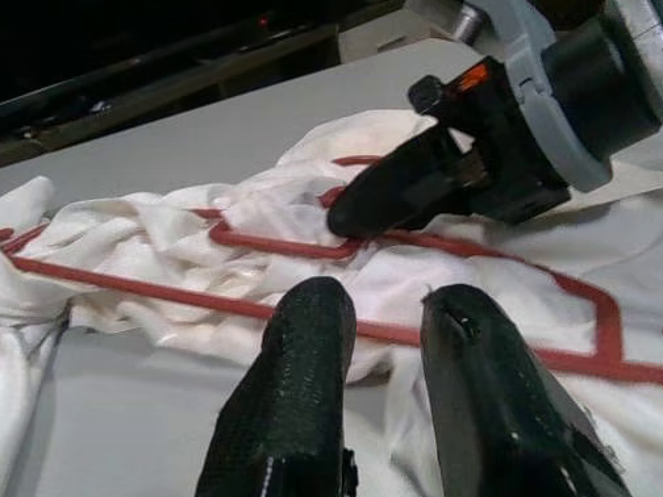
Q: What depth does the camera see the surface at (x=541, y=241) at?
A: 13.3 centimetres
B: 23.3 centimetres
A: B: 23.3 centimetres
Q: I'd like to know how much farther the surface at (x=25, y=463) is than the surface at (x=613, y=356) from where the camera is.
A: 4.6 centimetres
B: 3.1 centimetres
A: A: 4.6 centimetres
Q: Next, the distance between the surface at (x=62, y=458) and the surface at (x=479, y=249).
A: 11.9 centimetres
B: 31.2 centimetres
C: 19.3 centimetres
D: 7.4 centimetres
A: C: 19.3 centimetres
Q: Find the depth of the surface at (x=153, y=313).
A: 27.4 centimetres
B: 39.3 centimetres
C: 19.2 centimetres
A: A: 27.4 centimetres
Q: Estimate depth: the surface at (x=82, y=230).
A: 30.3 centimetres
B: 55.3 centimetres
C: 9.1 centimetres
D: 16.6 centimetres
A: A: 30.3 centimetres
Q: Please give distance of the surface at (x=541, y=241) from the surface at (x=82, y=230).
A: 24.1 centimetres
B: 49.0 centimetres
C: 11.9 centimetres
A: A: 24.1 centimetres
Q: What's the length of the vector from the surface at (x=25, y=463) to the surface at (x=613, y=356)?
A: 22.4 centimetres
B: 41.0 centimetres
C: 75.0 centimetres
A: A: 22.4 centimetres
